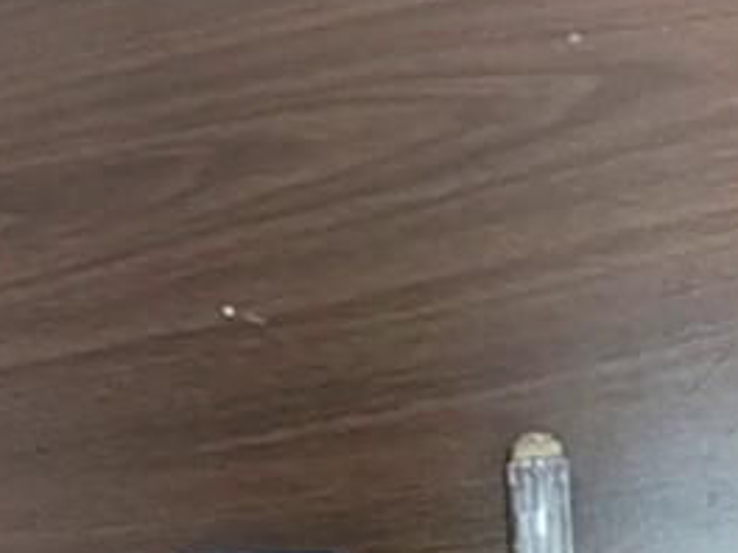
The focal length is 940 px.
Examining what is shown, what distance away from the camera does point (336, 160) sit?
296mm

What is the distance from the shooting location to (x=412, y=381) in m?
0.260

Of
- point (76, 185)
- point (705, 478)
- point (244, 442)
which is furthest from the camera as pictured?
point (76, 185)

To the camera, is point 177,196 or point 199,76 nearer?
point 177,196

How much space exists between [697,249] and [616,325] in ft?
0.111

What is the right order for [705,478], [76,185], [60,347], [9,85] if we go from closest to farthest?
1. [705,478]
2. [60,347]
3. [76,185]
4. [9,85]

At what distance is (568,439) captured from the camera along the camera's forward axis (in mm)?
245

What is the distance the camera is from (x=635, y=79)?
29.0cm

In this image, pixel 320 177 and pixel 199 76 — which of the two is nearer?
pixel 320 177

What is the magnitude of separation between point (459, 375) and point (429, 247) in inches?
1.63

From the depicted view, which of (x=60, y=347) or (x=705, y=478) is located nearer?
(x=705, y=478)

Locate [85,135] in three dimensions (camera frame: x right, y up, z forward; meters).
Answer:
(-0.101, 0.049, 0.320)

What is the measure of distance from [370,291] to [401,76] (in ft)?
0.257

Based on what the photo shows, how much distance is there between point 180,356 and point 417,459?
0.078 metres

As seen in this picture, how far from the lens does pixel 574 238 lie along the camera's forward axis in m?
0.270

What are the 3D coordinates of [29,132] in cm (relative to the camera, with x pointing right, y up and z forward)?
(-12.4, 5.1, 32.6)

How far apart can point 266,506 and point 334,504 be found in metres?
0.019

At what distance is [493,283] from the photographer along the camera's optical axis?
0.881 ft

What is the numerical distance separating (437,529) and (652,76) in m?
0.158

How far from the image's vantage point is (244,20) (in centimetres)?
33.0

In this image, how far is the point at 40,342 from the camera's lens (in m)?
0.286

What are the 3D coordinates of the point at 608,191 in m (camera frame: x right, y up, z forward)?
(0.072, 0.025, 0.275)

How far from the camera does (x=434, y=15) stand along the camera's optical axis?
1.036ft
